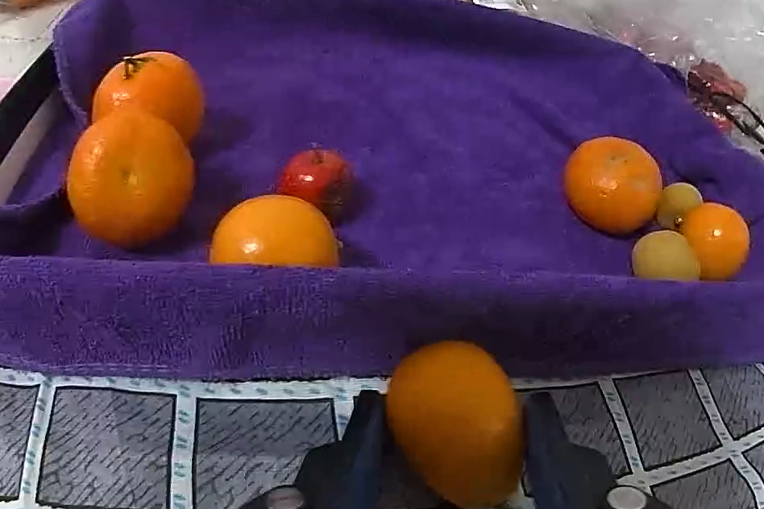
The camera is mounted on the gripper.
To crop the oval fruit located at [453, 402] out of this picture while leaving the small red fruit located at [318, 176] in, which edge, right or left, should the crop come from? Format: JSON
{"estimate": "right"}
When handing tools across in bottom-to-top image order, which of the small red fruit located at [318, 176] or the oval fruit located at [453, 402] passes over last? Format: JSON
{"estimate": "the small red fruit"}
